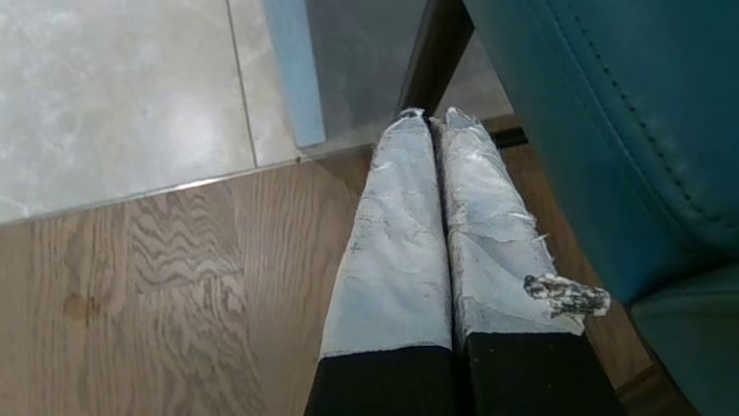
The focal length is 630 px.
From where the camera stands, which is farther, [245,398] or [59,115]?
[59,115]

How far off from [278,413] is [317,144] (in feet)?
1.165

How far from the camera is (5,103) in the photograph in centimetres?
89.6

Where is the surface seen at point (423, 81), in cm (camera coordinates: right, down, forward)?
(5.1, -11.8, 57.0)

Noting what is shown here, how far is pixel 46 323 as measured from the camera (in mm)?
777

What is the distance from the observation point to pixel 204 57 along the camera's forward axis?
3.063 feet

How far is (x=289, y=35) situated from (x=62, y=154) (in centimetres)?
42.1

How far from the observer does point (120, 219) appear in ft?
2.719

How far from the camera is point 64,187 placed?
84.4cm

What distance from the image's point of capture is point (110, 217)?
83.0 centimetres

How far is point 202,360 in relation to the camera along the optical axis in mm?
763

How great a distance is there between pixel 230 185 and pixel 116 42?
12.28 inches

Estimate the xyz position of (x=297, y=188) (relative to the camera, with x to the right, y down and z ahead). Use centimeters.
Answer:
(-9.6, -2.7, 85.2)

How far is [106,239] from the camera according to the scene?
0.818 m

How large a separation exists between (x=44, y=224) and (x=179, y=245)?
0.184m

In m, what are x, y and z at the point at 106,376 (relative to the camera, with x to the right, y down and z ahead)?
(-0.312, 0.199, 0.755)

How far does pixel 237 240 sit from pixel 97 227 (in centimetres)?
18.6

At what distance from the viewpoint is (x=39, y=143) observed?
0.870 m

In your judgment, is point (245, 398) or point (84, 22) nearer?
point (245, 398)

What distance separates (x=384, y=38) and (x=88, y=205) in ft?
1.603
